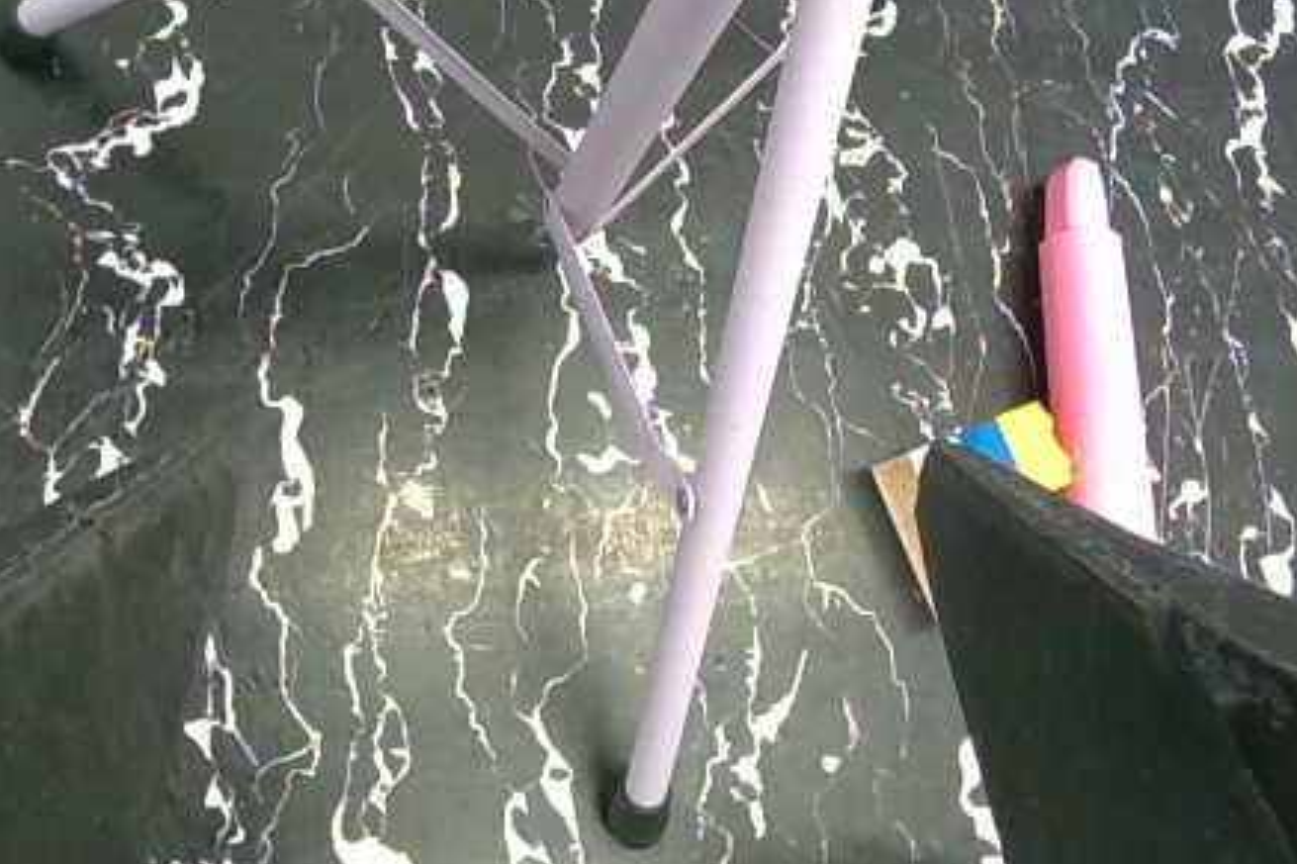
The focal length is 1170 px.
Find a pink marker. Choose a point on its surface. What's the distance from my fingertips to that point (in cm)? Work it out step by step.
Where the fingertips would meet: pixel (575, 469), depth ≈ 14.9 cm
Pink marker: pixel (1096, 405), depth ≈ 43.2 cm
Ahead = object depth - fingertip depth = 43.2 - 14.9 = 28.3 cm
Right of the fingertips ≈ 19.1 cm
Down from the fingertips ≈ 1.1 cm
Distance = sqrt(ahead^2 + right^2 + down^2) = sqrt(28.3^2 + 19.1^2 + 1.1^2) = 34.2 cm
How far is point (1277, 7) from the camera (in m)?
0.553
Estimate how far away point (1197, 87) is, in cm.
52.7
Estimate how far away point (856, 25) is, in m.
0.208
